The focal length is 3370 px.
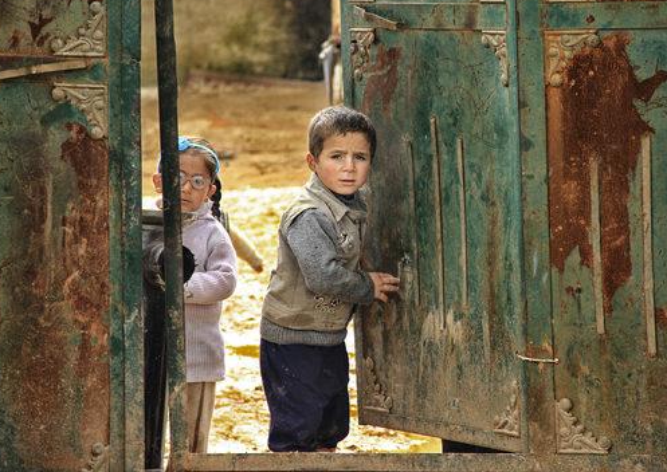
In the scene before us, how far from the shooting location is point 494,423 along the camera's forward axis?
34.9 feet

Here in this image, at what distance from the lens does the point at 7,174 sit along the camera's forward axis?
10.1m

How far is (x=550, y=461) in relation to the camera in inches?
408

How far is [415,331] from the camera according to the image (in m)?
11.1

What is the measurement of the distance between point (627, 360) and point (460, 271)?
74 centimetres

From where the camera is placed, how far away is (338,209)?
35.5 feet

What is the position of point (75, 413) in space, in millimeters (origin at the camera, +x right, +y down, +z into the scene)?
(-787, 543, 10310)

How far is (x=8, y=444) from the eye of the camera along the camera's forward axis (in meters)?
10.3

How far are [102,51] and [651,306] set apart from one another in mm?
1817

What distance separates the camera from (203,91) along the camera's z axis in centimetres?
3647

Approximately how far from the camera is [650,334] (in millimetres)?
10162

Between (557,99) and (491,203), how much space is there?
0.52m

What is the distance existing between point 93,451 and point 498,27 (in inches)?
70.7

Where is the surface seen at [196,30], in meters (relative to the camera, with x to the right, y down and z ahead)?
(-1.52, -2.29, 37.56)

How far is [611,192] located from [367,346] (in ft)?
5.20

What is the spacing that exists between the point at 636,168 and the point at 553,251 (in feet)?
1.21

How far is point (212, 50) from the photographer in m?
37.5

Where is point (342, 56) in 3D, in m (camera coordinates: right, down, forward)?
(0.03, -0.60, 11.27)
